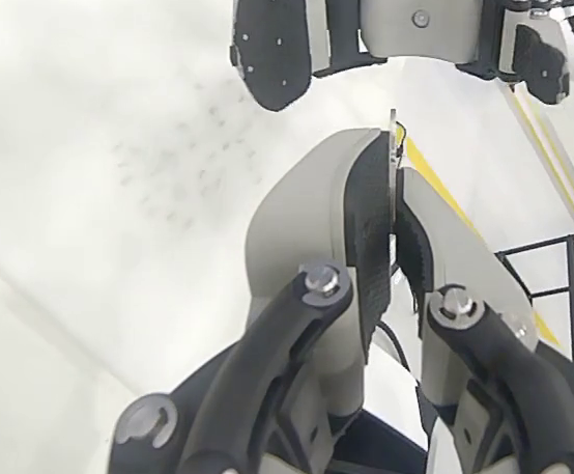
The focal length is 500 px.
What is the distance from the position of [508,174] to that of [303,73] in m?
2.845

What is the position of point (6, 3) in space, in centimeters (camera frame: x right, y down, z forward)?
(-13.5, -11.2, 25.4)

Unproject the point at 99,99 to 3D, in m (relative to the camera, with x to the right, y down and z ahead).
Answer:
(-0.099, -0.074, 0.281)

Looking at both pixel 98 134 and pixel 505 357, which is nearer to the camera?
pixel 505 357

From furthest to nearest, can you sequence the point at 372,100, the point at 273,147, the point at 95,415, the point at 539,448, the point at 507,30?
1. the point at 372,100
2. the point at 273,147
3. the point at 95,415
4. the point at 507,30
5. the point at 539,448

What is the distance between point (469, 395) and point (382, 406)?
0.858m

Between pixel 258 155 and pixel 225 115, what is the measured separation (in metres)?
0.036

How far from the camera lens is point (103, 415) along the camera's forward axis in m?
0.259

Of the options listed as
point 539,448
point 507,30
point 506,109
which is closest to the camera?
point 539,448

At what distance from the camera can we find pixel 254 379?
0.081m

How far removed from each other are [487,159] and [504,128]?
20.30 inches

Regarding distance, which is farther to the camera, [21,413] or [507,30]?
[21,413]

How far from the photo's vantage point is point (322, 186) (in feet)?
0.333

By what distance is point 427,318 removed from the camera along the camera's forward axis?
8.7 centimetres

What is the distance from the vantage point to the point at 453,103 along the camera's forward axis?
234.7 cm

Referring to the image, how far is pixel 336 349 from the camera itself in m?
0.090

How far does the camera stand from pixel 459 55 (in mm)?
212

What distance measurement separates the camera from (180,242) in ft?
0.992

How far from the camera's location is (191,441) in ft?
0.244

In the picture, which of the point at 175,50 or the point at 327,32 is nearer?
the point at 327,32

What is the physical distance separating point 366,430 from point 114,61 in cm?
72.0

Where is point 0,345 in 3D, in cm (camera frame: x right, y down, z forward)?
(-11.6, 4.4, 23.3)

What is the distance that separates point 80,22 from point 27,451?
20.8 cm
